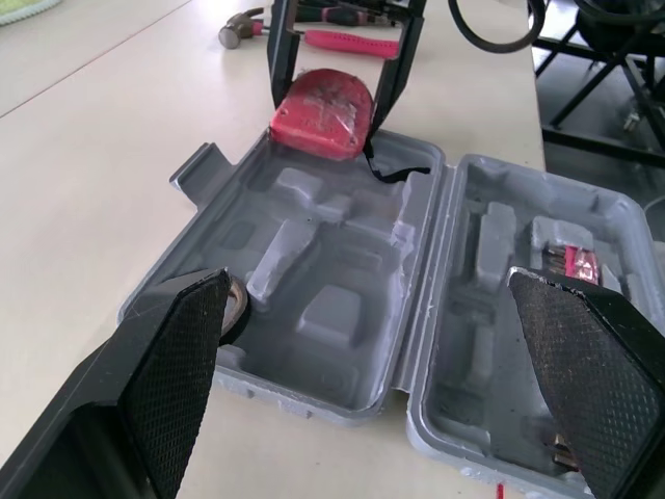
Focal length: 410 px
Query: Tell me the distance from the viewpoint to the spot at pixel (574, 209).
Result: 10.6in
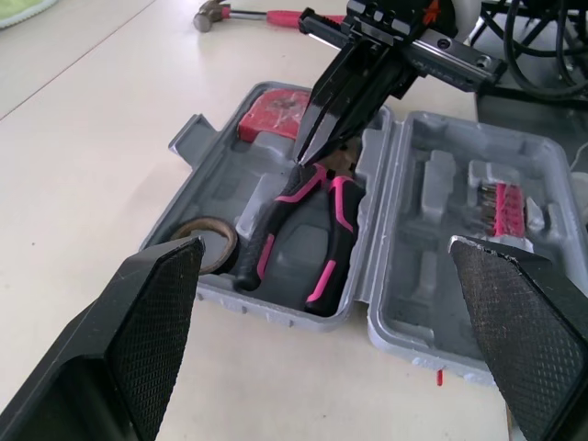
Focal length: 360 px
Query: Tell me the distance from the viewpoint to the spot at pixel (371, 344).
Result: 7.5in
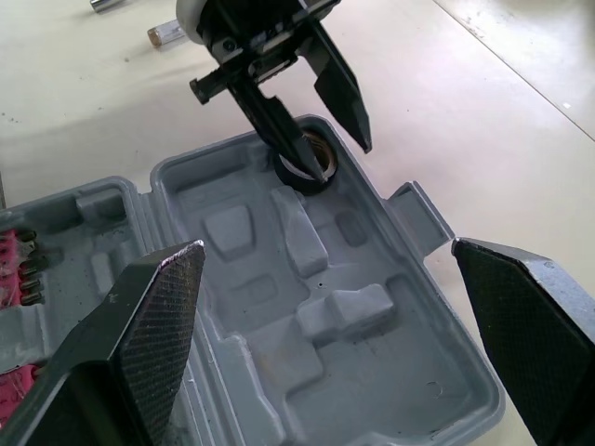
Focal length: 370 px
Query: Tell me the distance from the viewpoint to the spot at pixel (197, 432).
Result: 6.1in
